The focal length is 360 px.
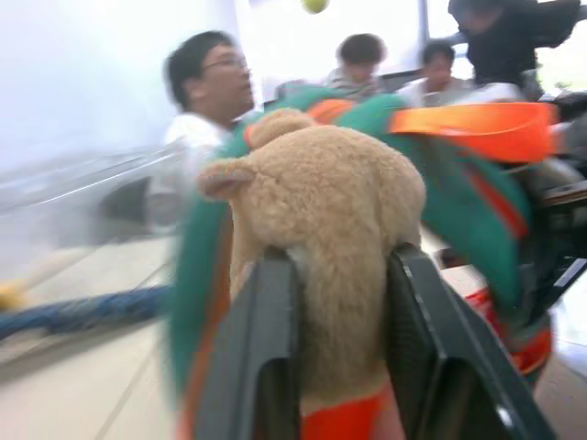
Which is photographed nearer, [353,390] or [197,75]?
[353,390]

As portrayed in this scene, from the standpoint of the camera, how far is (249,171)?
8.8cm

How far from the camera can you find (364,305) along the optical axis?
0.07m

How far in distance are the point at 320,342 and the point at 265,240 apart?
2.5 cm

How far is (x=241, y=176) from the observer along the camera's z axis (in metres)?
0.09

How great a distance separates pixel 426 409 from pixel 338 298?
0.97 inches

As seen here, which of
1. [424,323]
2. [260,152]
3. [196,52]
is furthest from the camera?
[196,52]

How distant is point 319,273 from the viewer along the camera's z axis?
0.242 ft

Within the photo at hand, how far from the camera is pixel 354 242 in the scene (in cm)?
7.6

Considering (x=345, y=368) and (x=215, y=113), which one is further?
(x=215, y=113)

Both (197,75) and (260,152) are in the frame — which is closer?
(260,152)

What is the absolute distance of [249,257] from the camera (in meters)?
0.09

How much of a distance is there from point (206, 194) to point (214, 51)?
88.5 centimetres

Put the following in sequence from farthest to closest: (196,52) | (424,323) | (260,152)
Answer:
1. (196,52)
2. (260,152)
3. (424,323)

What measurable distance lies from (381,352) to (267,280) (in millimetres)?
31

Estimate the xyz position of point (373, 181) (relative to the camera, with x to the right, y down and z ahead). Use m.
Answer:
(0.019, -0.010, 0.086)

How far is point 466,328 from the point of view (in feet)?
0.20

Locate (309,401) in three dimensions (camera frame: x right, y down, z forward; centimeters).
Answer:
(0.3, 3.8, 7.6)

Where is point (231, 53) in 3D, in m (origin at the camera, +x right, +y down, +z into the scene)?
(-0.150, -0.408, 0.872)

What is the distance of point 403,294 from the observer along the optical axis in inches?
2.66

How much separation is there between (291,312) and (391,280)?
1.00 inches

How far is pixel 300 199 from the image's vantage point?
0.265 feet
